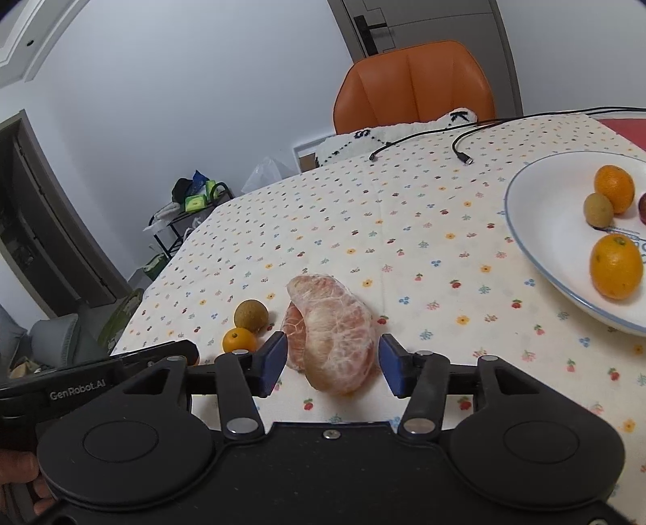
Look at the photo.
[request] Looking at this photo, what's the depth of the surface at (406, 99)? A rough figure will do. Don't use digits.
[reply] Seventy-seven centimetres.
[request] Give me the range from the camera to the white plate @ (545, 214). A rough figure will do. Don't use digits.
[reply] Nineteen centimetres.
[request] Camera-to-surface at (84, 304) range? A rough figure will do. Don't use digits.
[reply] Two hundred fifty-five centimetres.
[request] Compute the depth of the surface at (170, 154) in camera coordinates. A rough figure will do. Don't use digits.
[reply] One hundred seventy-two centimetres.
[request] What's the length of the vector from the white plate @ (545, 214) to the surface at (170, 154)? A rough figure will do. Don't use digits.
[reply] Two hundred ten centimetres.
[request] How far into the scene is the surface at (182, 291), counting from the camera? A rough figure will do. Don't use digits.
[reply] Thirty-three centimetres.
